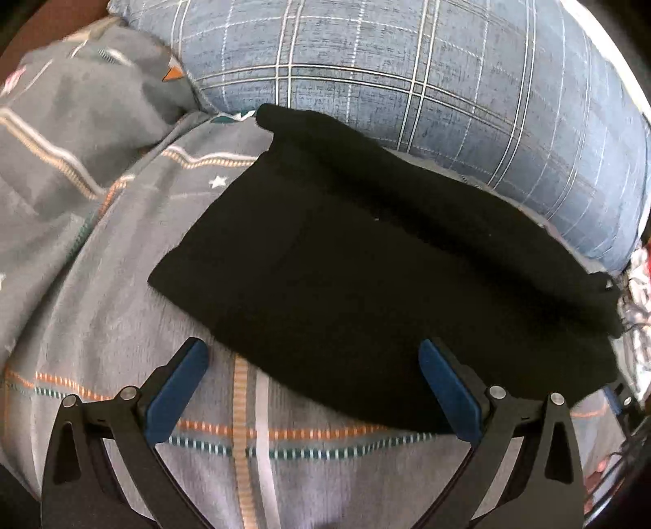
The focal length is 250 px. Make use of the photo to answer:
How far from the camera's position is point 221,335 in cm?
11.0

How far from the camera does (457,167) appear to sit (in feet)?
0.951

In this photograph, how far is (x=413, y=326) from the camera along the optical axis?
117mm

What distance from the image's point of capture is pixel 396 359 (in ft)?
0.354

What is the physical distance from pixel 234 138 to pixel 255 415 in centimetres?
23.8

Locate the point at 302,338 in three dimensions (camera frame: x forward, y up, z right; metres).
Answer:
(0.110, -0.033, -0.005)

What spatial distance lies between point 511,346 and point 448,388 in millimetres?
76

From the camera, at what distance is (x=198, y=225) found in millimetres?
143

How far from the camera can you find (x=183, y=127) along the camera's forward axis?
0.229 meters

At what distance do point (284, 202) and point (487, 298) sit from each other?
14.3 cm

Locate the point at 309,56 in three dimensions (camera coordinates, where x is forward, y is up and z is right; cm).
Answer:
(21.5, 24.1, -0.7)

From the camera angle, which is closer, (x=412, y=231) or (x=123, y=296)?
(x=123, y=296)

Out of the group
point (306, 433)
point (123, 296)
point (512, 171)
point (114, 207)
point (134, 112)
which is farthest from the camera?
point (512, 171)

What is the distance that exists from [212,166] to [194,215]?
2.37 inches

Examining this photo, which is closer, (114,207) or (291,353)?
(291,353)

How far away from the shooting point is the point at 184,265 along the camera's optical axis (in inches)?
4.89

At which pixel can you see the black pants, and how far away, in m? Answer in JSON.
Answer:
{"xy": [366, 277], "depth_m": 0.130}

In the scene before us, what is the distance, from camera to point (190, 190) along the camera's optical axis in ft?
0.549

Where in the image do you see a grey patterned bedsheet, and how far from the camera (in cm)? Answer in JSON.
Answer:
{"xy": [122, 309], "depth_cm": 10.7}
